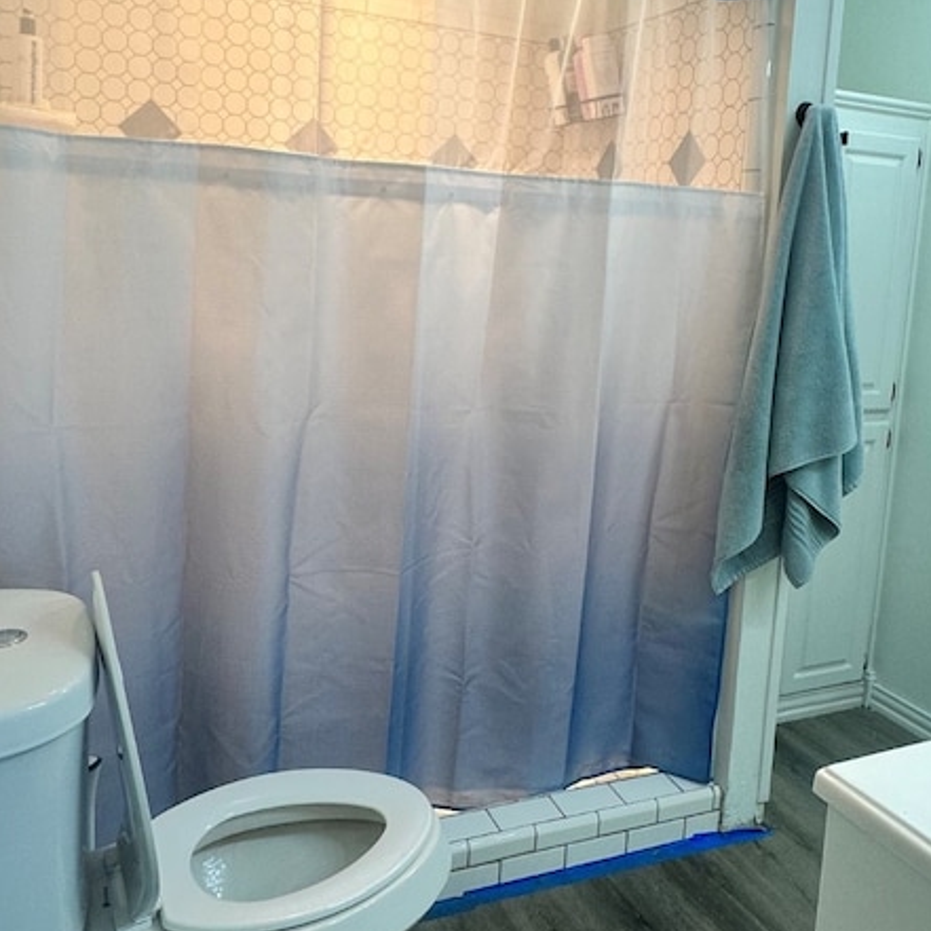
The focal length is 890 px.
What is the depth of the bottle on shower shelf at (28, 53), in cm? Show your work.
Opposite edges: (29, 12), (29, 106)
True size ≈ 15.2 cm
Apparent size = 106 − 12 = 94 px
Depth = focal length × true size / apparent size = 890 × 15.2 / 94 = 143.9 cm
